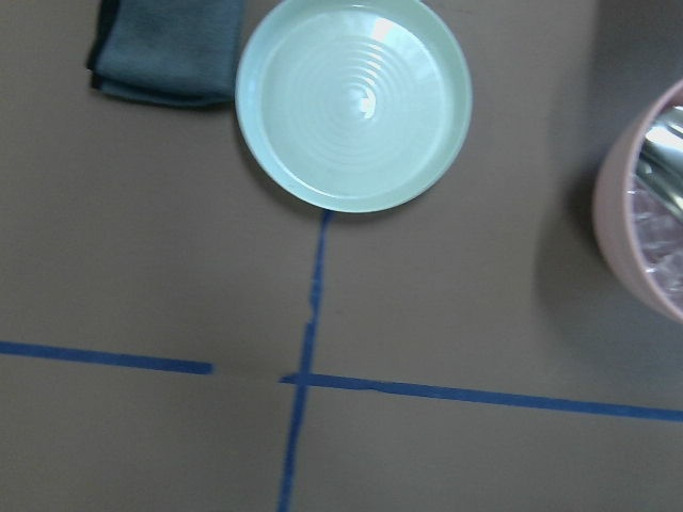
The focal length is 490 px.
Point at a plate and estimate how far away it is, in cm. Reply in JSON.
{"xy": [354, 91], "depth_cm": 41.0}
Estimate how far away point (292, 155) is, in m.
0.401
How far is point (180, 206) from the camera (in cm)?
39.6
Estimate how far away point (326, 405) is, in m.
0.404
